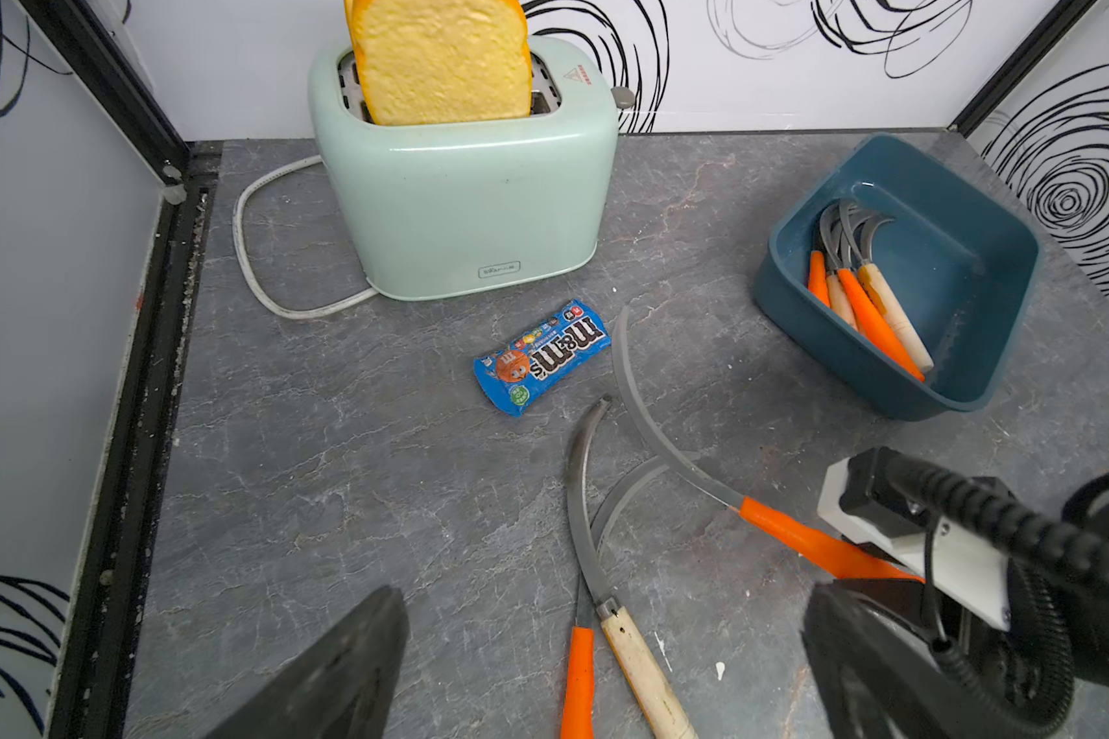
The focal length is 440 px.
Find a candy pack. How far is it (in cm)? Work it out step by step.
Pixel: (554, 348)
Opposite edges: (486, 394), (603, 323)
Size in the image = √((603 − 486)² + (394 − 323)²) = 137 px
Actual size ≈ 12.7 cm
Distance = focal length × actual size / size in the image = 440 × 12.7 / 137 = 40.8 cm
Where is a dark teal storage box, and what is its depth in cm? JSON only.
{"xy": [956, 254], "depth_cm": 59.2}
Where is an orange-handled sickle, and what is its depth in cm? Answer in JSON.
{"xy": [580, 680], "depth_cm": 29.1}
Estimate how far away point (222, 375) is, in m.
0.35
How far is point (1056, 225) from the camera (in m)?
0.71
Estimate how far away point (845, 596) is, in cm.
8.4
